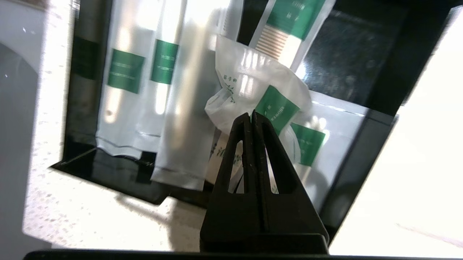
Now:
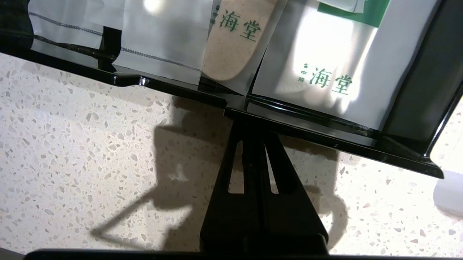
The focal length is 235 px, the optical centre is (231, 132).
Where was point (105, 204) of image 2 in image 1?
[142, 214]
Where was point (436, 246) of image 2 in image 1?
[391, 250]
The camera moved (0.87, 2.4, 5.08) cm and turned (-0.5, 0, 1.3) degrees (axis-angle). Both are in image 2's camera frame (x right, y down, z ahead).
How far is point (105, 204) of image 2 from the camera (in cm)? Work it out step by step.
Same point in image 1: (142, 214)
Lens distortion: small
Corrected for the turn = (142, 214) rotated by (0.5, 0, -1.3) degrees = (144, 214)
Parallax in x = 144 - 105 = 39 px
Pixels from centre = 144 - 231 = -87 px
Depth = (focal length * move right - pixels from centre * move ahead) / parallax = (235 * 0.87 - (-87) * 5.08) / 39 = (204.45 - (-441.96)) / 39 = 646.41 / 39 = 16.6 cm
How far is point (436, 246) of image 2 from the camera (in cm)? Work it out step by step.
Same point in image 1: (391, 250)
Lens distortion: small
Corrected for the turn = (391, 250) rotated by (0.5, 0, -1.3) degrees = (393, 244)
Parallax in x = 393 - 436 = -43 px
Pixels from centre = 393 - 231 = 162 px
Depth = (focal length * move right - pixels from centre * move ahead) / parallax = (235 * 0.87 - 162 * 5.08) / (-43) = (204.45 - 822.96) / (-43) = -618.51 / (-43) = 14.4 cm
